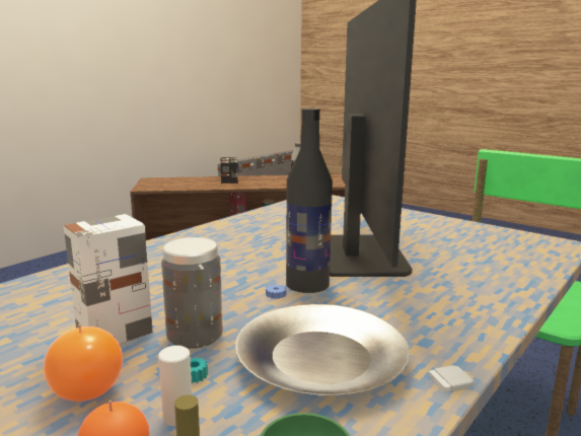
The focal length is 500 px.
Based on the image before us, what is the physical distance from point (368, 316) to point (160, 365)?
323 mm

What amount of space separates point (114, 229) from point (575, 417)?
67.15 inches

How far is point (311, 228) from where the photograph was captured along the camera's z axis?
32.15 inches

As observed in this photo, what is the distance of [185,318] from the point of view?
0.657 meters

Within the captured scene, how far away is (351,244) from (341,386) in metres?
0.431

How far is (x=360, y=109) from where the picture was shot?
0.982 m

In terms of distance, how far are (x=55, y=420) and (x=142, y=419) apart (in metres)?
0.135

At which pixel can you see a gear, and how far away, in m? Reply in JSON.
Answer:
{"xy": [276, 291], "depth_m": 0.827}

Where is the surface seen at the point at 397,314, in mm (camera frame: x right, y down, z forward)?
(165, 148, 776)

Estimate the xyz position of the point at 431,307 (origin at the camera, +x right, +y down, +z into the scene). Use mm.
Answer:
(222, 142, 801)

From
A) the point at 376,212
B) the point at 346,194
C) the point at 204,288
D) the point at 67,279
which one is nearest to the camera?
the point at 204,288

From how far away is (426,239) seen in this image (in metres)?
1.123

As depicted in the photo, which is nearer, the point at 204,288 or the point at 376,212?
the point at 204,288

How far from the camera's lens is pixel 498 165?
168.9 cm

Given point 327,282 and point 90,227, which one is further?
point 327,282

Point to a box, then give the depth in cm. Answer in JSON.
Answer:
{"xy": [110, 276], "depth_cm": 65.3}

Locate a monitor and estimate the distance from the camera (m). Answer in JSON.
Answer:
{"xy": [376, 136], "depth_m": 0.817}

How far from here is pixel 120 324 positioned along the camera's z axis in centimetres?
67.8

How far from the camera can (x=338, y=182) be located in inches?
76.76

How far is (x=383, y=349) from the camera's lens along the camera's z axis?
659 millimetres
